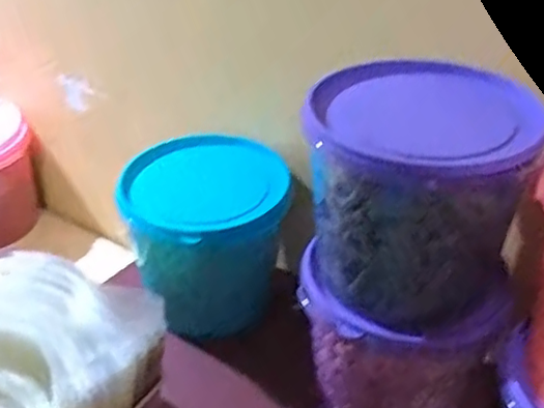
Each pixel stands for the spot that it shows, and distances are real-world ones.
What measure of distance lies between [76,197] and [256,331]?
23.17 inches

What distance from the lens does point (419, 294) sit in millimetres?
607

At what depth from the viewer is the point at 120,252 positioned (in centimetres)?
115.3

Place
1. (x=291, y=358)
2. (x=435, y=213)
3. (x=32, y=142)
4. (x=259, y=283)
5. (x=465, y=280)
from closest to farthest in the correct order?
(x=435, y=213) < (x=465, y=280) < (x=259, y=283) < (x=291, y=358) < (x=32, y=142)

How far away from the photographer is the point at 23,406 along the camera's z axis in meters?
0.62

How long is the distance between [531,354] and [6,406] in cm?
47.5

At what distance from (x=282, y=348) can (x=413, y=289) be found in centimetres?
40.2

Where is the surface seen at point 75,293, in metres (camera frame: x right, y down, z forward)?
(-0.207, 0.094, 0.694)

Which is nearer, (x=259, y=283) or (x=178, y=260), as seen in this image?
(x=178, y=260)

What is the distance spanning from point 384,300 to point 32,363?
35.0cm

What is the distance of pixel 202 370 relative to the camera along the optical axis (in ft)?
2.73

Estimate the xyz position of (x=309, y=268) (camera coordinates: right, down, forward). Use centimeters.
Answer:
(3.8, 6.6, 67.4)

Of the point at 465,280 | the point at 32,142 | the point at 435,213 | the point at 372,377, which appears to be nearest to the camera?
the point at 435,213

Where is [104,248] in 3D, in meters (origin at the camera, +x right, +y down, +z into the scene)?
(-0.292, 0.077, 1.151)

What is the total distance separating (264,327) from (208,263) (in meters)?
0.20

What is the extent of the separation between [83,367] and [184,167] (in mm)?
288

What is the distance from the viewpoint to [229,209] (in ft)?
2.49

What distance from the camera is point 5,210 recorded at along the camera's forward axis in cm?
119.1

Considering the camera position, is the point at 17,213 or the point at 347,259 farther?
the point at 17,213

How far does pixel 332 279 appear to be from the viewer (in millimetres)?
643

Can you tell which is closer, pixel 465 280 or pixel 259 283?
pixel 465 280

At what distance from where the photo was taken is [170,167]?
2.689 feet

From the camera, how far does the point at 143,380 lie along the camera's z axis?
2.163ft
